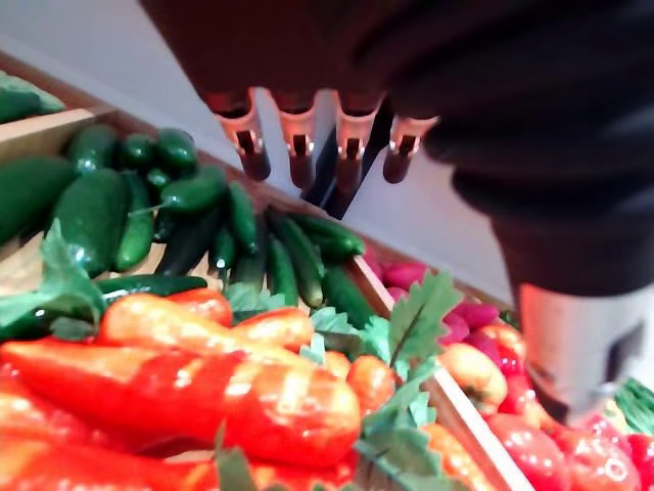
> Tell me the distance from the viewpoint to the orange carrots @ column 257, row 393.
About 99 mm.
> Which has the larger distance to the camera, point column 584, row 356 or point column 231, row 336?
Point column 231, row 336.
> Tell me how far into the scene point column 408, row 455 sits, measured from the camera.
About 116 mm.
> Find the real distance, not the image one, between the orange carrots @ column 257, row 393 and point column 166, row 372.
About 31 mm.
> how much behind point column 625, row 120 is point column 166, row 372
About 55 mm.
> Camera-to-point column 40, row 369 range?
About 95 mm.
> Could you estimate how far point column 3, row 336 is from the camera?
About 108 mm.
